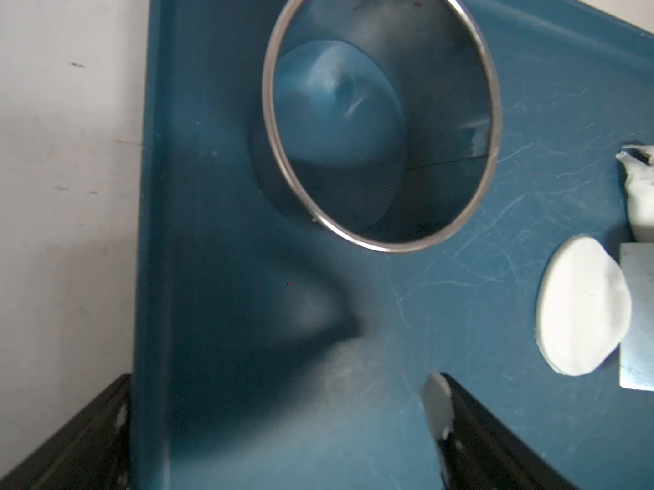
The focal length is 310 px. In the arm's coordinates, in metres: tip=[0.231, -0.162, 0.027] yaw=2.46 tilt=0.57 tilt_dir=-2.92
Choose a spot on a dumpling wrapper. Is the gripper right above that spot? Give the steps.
Dumpling wrapper: pixel (583, 302)
Going straight down, the gripper lands at: (273, 363)
Offset right in the image ≈ 0.169 m
Offset up in the image ≈ 0.002 m
Image right, in the arm's axes = (cos(yaw), sin(yaw)) = (cos(2.46), sin(2.46)) = (-0.777, 0.630)
Image up, in the arm's axes = (-sin(yaw), cos(yaw)) = (-0.630, -0.777)
Move = offset right × image right + offset up × image up = 0.169 × (-0.777, 0.630) + 0.002 × (-0.630, -0.777) = (-0.133, 0.105) m
New position = tip + move = (0.231, -0.162) + (-0.133, 0.105) = (0.098, -0.057) m
Length of the move = √((-0.133)² + 0.105²) = 0.169 m
Lined up (within 0.02 m)? 0.169 ≥ 0.02, so no
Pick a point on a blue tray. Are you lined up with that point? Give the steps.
Blue tray: pixel (295, 333)
Going straight down, the gripper lands at: (273, 363)
Offset right in the image ≈ 0.009 m
Offset up in the image ≈ 0.008 m
Image right, in the arm's axes = (cos(yaw), sin(yaw)) = (cos(2.46), sin(2.46)) = (-0.777, 0.630)
Image up, in the arm's axes = (-sin(yaw), cos(yaw)) = (-0.630, -0.777)
Move = offset right × image right + offset up × image up = 0.009 × (-0.777, 0.630) + 0.008 × (-0.630, -0.777) = (-0.012, -0.001) m
New position = tip + move = (0.231, -0.162) + (-0.012, -0.001) = (0.219, -0.163) m
Length of the move = √((-0.012)² + (-0.001)²) = 0.012 m
Lined up (within 0.02 m)? 0.012 < 0.02, so yes
